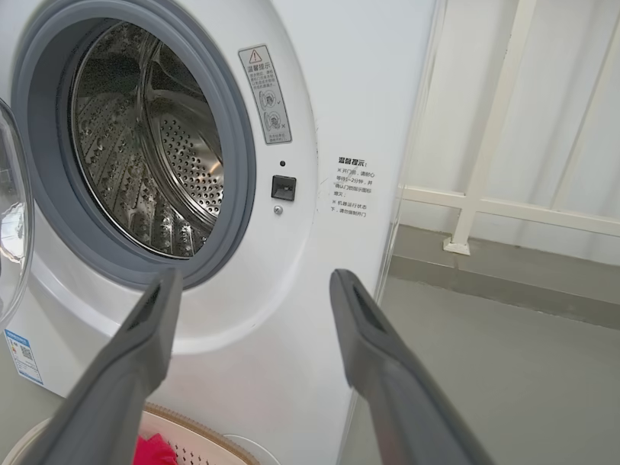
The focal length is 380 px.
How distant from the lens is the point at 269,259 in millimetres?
394

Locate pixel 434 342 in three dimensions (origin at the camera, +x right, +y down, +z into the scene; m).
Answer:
(0.301, 0.275, 0.974)

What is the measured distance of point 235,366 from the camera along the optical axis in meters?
0.435

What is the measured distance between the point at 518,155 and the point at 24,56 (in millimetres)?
1332

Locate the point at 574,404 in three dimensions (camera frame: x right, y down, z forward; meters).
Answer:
(0.545, 0.358, 0.843)

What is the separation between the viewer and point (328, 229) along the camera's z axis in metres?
0.344

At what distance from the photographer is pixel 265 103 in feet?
1.117

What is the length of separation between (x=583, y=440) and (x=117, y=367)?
951 mm

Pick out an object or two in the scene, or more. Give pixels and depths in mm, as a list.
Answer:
- white railing (505,78): 1089 mm

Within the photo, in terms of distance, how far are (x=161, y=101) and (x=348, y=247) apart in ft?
2.127

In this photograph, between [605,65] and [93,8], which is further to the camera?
[605,65]

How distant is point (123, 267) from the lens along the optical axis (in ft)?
1.527

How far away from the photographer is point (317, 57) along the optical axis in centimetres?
29.9

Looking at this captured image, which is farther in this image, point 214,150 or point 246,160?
point 214,150

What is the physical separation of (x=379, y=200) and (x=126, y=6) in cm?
29.8

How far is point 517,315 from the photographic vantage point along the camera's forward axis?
45.06 inches

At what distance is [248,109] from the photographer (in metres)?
0.348
